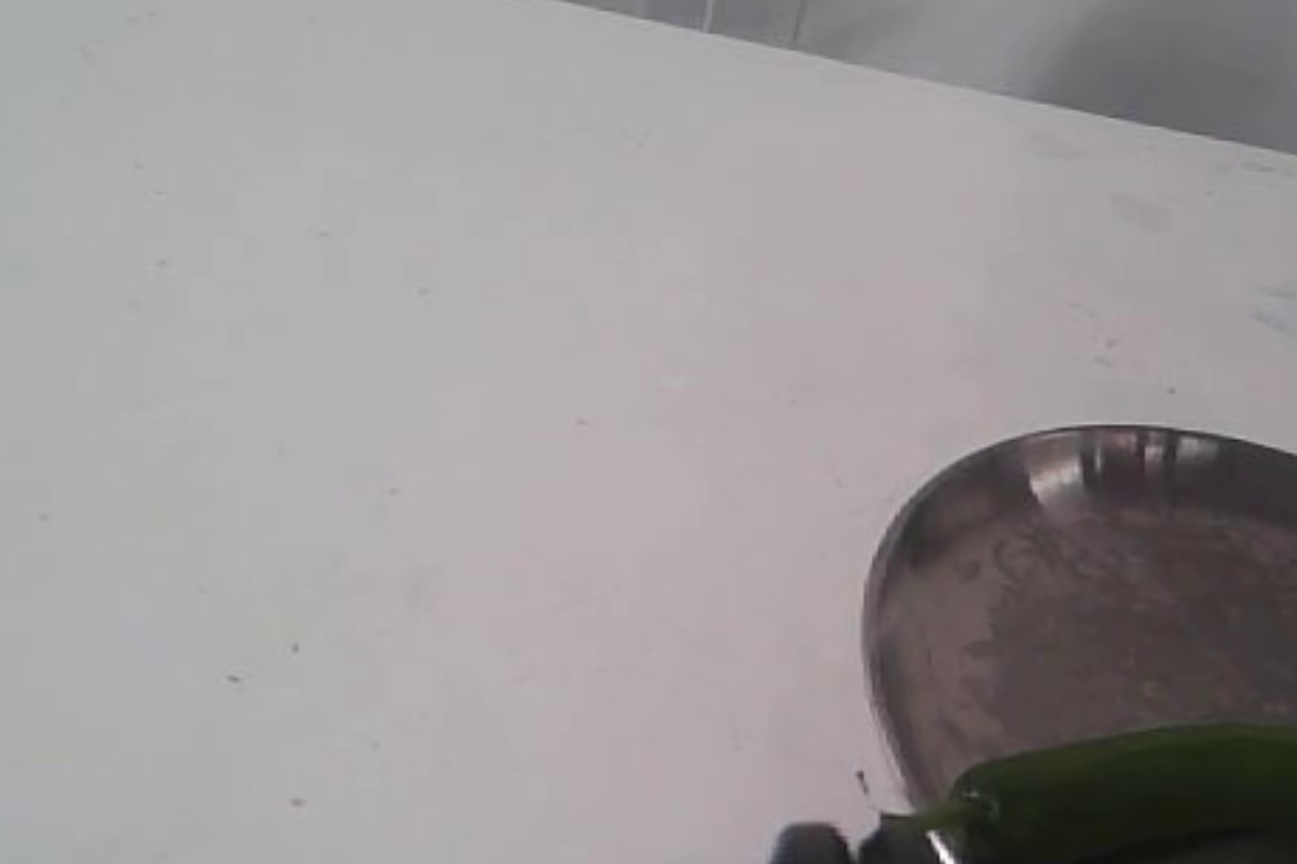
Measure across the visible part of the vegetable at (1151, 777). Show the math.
Physical size: about 2.3 cm
Opposite edges: (1146, 733), (1160, 839)
Size in pixels = sqrt((1160 - 1146)^2 + (839 - 733)^2) = 107 px
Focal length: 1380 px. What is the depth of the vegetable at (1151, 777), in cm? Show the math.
Distance from the camera = focal length * physical size / size in pixels = 1380 * 2.3 / 107 = 29.7 cm
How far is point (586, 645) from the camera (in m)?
0.319
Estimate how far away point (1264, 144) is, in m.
0.777
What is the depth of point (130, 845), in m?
0.248
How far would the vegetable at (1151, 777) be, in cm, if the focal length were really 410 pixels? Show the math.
Distance from the camera = focal length * physical size / size in pixels = 410 * 2.3 / 107 = 8.8 cm
